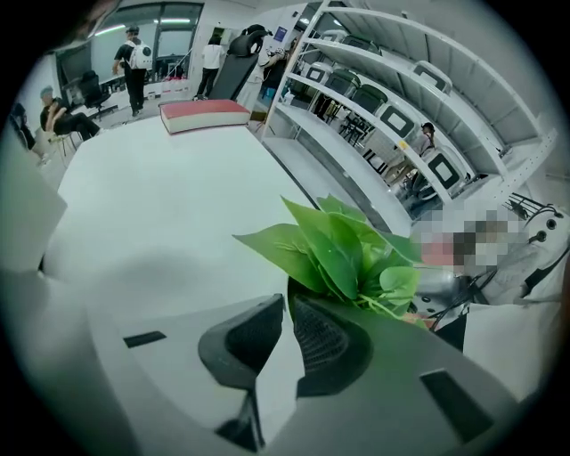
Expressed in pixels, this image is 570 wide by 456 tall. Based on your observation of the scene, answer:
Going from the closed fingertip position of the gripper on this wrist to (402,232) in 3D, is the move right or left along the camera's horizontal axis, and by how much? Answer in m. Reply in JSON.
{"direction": "right", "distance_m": 0.944}

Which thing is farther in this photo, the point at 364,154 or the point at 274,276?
the point at 364,154

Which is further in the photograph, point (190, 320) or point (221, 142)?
point (221, 142)

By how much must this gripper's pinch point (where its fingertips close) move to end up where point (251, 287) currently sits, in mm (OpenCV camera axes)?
(-45, 33, 80)

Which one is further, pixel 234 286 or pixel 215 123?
pixel 215 123

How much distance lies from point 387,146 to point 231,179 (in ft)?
9.489

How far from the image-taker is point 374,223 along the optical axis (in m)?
1.522

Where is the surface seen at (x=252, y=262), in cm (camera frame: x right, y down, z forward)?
(-5.4, 5.2, 20.5)

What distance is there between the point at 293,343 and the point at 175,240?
23.6 centimetres

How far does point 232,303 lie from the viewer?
166 mm

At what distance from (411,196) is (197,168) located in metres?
3.938

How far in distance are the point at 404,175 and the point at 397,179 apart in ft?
0.562

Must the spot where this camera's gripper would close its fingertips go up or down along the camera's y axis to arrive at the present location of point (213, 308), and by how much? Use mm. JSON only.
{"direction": "down", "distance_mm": 54}

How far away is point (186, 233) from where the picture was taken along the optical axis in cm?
18.3

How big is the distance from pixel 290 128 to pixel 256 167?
7.004ft

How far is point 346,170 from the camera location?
97.7 centimetres

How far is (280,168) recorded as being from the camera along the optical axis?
0.352 meters

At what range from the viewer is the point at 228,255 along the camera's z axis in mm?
196

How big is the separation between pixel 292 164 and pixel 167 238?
162.1 centimetres

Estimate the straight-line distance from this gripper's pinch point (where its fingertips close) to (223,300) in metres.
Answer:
0.108

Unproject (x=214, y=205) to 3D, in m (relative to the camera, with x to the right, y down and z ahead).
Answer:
(-0.132, -0.043, 0.226)

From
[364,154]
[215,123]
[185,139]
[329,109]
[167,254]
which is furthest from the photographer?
[329,109]

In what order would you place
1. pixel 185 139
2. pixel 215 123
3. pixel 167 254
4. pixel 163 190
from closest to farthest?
1. pixel 167 254
2. pixel 163 190
3. pixel 185 139
4. pixel 215 123

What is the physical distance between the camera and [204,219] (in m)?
0.206

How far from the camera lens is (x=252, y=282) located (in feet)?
0.622

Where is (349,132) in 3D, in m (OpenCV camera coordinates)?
(1.597, -2.469, 2.808)

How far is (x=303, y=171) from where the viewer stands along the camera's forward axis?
5.100ft
